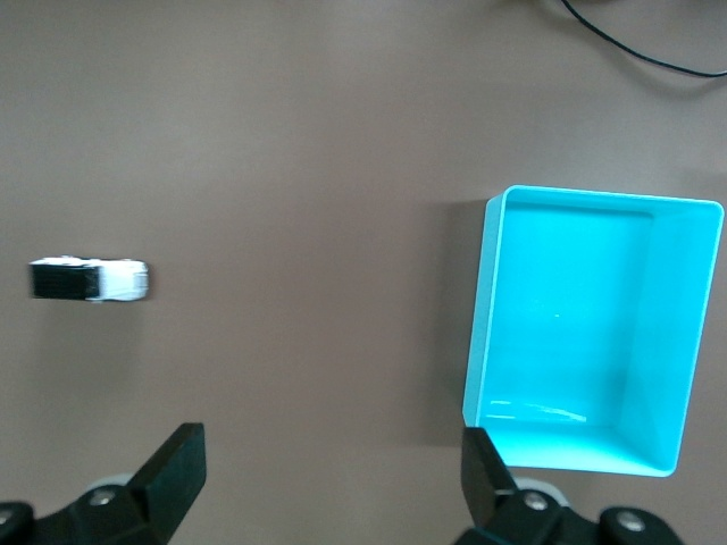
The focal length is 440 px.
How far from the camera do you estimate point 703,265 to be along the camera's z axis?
49.9 centimetres

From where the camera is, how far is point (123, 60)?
542mm

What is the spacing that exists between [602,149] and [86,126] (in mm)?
657

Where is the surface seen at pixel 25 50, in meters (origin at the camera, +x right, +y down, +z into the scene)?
(-0.422, -0.277, 0.541)

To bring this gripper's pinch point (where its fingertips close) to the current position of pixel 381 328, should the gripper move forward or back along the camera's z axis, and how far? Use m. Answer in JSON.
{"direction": "forward", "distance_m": 0.425}

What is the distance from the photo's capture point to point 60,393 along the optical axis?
23.69 inches

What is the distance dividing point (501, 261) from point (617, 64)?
0.926ft

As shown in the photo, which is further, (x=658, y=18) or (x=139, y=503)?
(x=658, y=18)

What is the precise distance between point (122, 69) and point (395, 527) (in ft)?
2.351

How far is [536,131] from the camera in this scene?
55.3cm

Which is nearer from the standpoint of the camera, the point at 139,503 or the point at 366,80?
the point at 139,503

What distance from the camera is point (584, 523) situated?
103mm

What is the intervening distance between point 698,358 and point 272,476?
0.611 m

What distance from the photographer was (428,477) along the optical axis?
0.618 m

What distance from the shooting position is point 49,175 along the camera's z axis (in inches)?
22.09

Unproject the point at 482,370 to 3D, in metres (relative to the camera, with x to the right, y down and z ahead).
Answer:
(0.133, 0.111, 0.505)

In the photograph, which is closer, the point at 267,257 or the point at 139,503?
the point at 139,503

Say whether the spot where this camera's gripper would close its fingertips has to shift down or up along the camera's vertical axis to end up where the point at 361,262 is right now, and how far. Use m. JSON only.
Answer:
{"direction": "up", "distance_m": 0.075}

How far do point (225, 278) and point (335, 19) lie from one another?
35.4 centimetres

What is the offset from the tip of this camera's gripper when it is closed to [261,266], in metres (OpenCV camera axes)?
(-0.126, -0.070, 0.414)

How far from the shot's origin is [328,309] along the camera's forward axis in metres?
0.585

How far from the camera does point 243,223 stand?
57.0cm

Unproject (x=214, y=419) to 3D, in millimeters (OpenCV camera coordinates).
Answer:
(-211, 202, 607)

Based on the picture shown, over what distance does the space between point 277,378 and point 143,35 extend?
1.535 ft

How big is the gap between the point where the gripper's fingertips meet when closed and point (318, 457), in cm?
49.5
